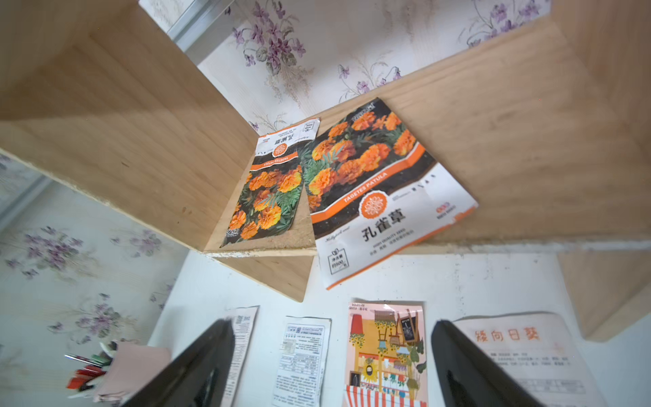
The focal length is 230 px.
What distance separates point <224, 57> from the camera, in cm? A rough figure will do. Just the number.
42

Need depth of point <357, 204> from the camera. In cm, please. A rough figure will do. Just the number.
19

How far off is point <220, 239> from whoever took this picture, in cm? A rough figure will do. Just the number.
28

Which is further into the scene, point <83, 308> or point <597, 130>?
point <83, 308>

Does point <80, 208> appear deeper in the image than point <510, 204>? Yes or no?
Yes

